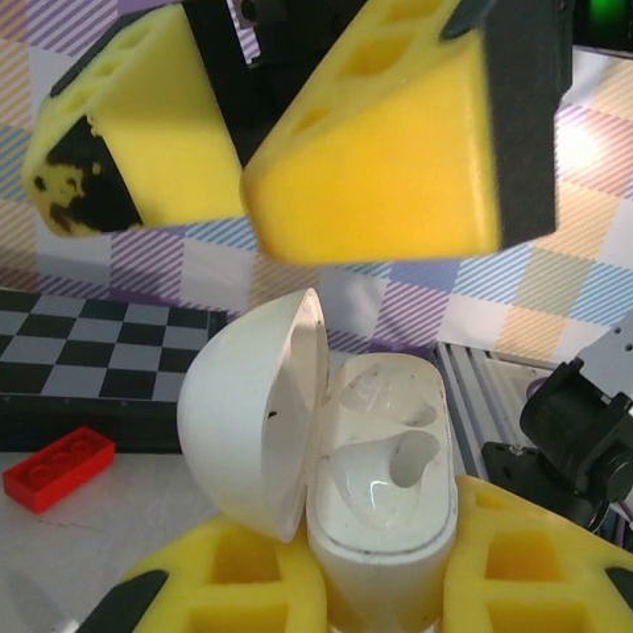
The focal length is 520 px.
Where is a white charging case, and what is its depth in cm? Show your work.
Location: (385, 507)
Edges: (213, 339), (450, 546)
Span in the image = √((450 - 213)² + (546 - 339)²) = 315 px
True span ≈ 4.1 cm
Depth = focal length · true span / span in the image = 520 · 4.1 / 315 = 6.8 cm
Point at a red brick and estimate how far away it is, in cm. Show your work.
Location: (58, 467)
Edges: (46, 446), (74, 490)
Span in the image = √((74 - 46)² + (490 - 446)²) = 52 px
True span ≈ 3.7 cm
Depth = focal length · true span / span in the image = 520 · 3.7 / 52 = 37.0 cm
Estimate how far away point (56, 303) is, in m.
0.502
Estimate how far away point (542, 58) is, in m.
0.081
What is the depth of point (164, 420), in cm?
40.9
